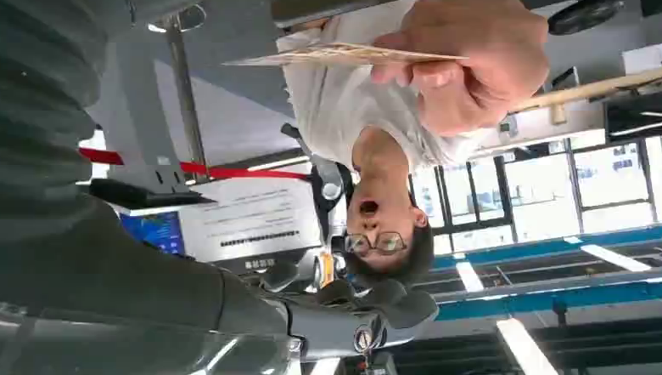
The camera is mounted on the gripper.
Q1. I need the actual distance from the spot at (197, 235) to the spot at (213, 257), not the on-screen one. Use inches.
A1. 18.5 inches.

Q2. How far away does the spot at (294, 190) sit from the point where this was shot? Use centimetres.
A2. 629.5 centimetres.

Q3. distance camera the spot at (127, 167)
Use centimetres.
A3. 125.6 centimetres.

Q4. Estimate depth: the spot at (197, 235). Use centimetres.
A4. 636.3 centimetres.

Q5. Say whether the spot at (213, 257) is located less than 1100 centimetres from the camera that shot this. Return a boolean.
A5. True

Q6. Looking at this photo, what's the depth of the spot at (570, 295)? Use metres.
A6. 3.960 metres.

